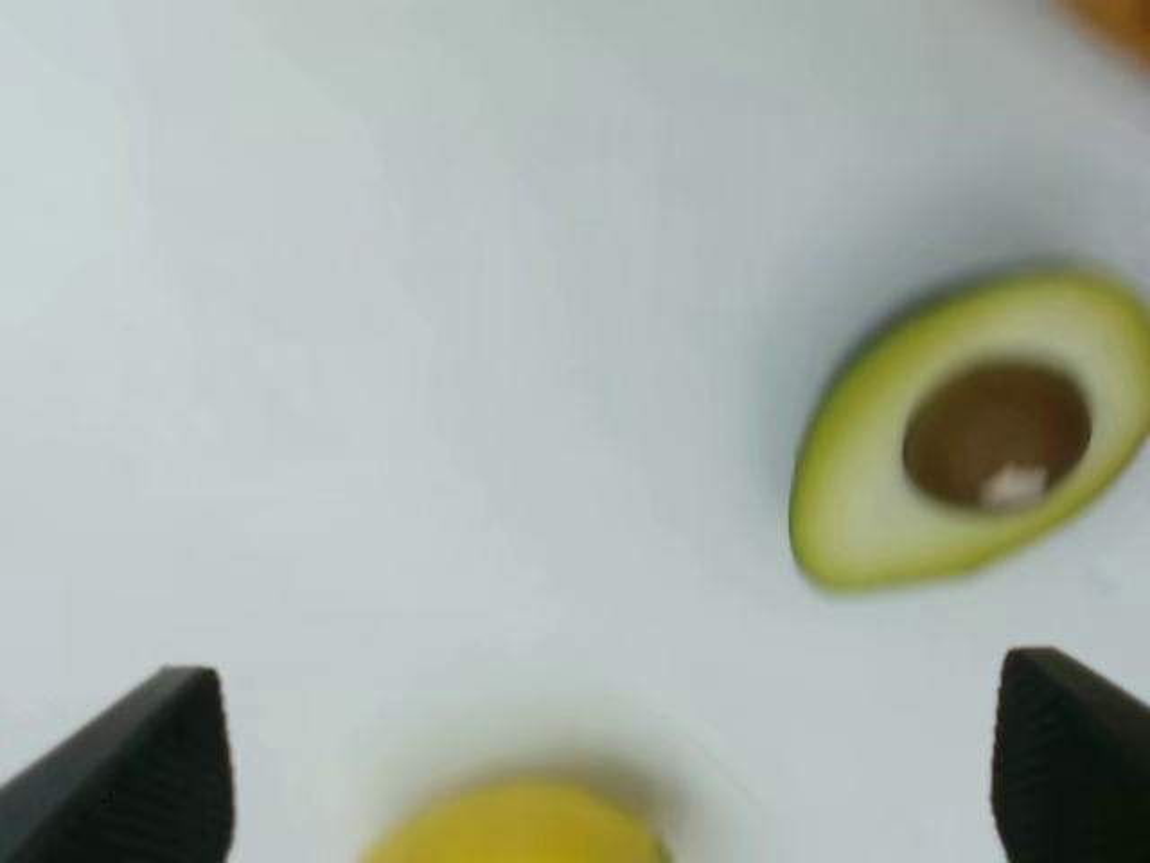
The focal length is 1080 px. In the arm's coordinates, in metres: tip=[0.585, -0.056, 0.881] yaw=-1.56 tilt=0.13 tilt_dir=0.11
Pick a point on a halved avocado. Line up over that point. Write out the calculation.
Halved avocado: at (971, 432)
Spot straight below the gripper: (597, 404)
Offset right in the image ~ 0.076 m
Offset up in the image ~ 0.003 m
Image right, in the arm's axes = (cos(yaw), sin(yaw)) = (cos(-1.56), sin(-1.56)) = (0.011, -1.000)
Image up, in the arm's axes = (-sin(yaw), cos(yaw)) = (1.000, 0.011)
Move = offset right * image right + offset up * image up = 0.076 * (0.011, -1.000) + 0.003 * (1.000, 0.011) = (0.004, -0.076) m
Target = tip + move = (0.585, -0.056) + (0.004, -0.076) = (0.589, -0.132) m
Length of the move = sqrt(0.004**2 + (-0.076)**2) = 0.076 m
Already lined up (within 0.02 m)? 0.076 >= 0.02, so no
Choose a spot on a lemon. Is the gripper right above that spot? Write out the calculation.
Lemon: at (513, 824)
Spot straight below the gripper: (597, 404)
Offset right in the image ~ -0.022 m
Offset up in the image ~ -0.100 m
Image right, in the arm's axes = (cos(yaw), sin(yaw)) = (cos(-1.56), sin(-1.56)) = (0.011, -1.000)
Image up, in the arm's axes = (-sin(yaw), cos(yaw)) = (1.000, 0.011)
Move = offset right * image right + offset up * image up = -0.022 * (0.011, -1.000) + (-0.100) * (1.000, 0.011) = (-0.100, 0.021) m
Target = tip + move = (0.585, -0.056) + (-0.100, 0.021) = (0.485, -0.035) m
Length of the move = sqrt((-0.100)**2 + 0.021**2) = 0.102 m
Lined up (within 0.02 m)? 0.102 >= 0.02, so no
